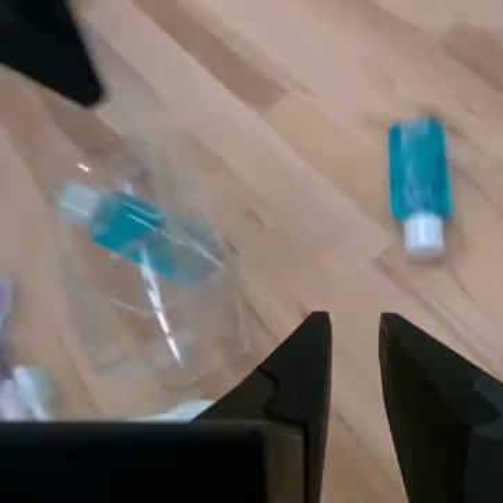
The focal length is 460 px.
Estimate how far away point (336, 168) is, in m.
0.318
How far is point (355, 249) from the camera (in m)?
0.291
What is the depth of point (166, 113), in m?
0.382
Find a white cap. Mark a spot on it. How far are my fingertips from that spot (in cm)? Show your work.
Where the fingertips would meet: pixel (355, 329), depth ≈ 10.9 cm
White cap: pixel (425, 242), depth ≈ 26.0 cm
Ahead = object depth - fingertip depth = 26.0 - 10.9 = 15.1 cm
Right of the fingertips ≈ 5.4 cm
Down from the fingertips ≈ -2.4 cm
Straight-line distance = √(ahead² + right² + down²) = √(15.1² + 5.4² + (-2.4)²) = 16.2 cm
